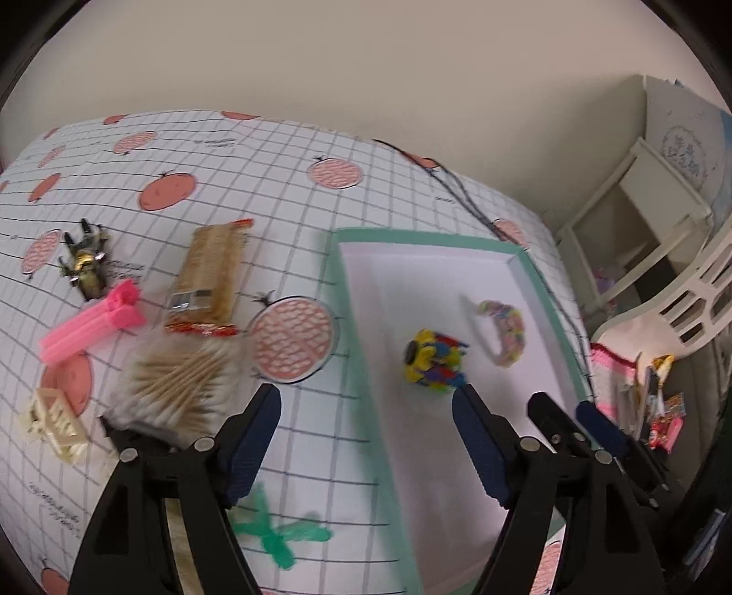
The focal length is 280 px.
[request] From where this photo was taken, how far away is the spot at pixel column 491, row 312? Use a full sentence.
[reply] The picture puts the spot at pixel column 491, row 312 at a depth of 23cm.
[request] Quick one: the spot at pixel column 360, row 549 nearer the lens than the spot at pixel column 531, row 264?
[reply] Yes.
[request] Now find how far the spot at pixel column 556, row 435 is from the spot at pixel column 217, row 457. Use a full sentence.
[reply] Going straight from the spot at pixel column 217, row 457 to the spot at pixel column 556, row 435 covers 15cm.
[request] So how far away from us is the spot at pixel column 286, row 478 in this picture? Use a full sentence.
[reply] Along the camera's viewing axis, the spot at pixel column 286, row 478 is 15cm out.
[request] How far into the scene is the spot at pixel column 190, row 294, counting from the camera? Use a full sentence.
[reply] The camera is separated from the spot at pixel column 190, row 294 by 15cm.
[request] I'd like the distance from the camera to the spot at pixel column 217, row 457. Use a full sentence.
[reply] The spot at pixel column 217, row 457 has a depth from the camera of 7cm.
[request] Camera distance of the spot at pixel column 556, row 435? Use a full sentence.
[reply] Measured from the camera, the spot at pixel column 556, row 435 is 11cm away.
